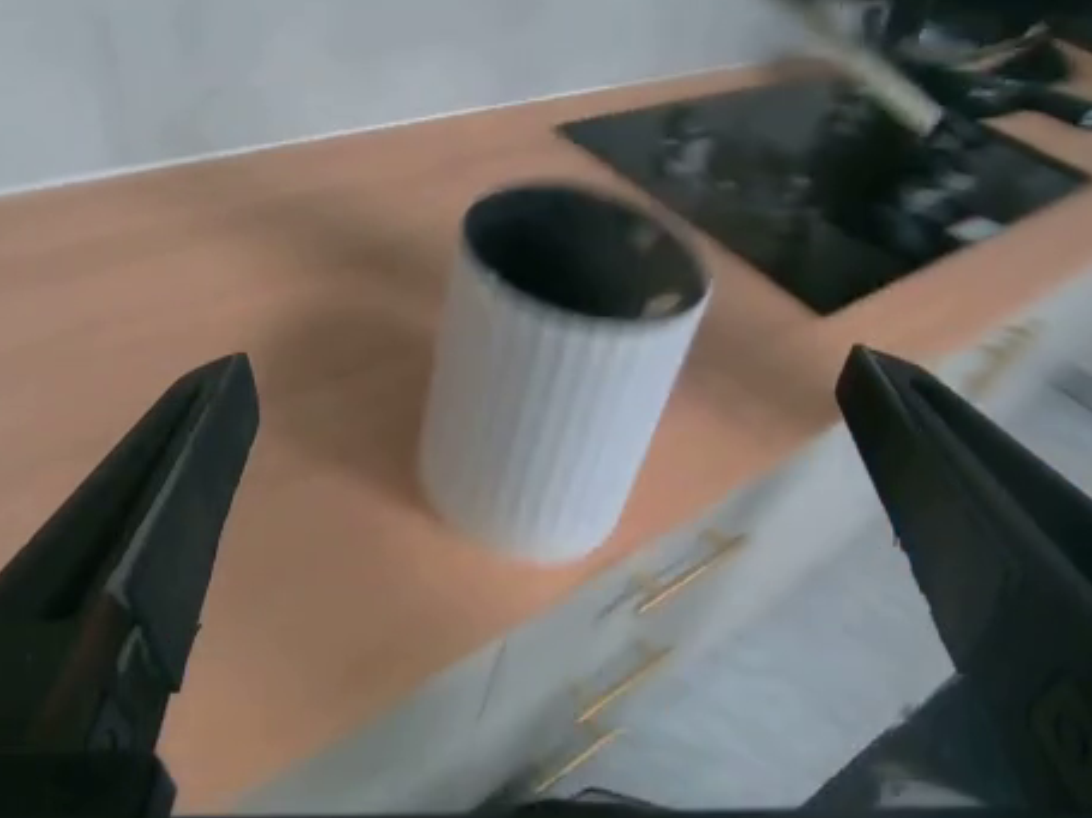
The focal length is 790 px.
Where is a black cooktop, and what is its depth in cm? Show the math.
Location: (728, 154)
Edges: (579, 120), (974, 241)
Span in the image = sqrt((974 - 579)^2 + (241 - 120)^2) = 413 px
Physical span: about 46.5 cm
Depth = focal length * physical span / span in the image = 790 * 46.5 / 413 = 88.9 cm
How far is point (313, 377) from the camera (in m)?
0.57
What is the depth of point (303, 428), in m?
0.53
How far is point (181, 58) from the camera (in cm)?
69.0
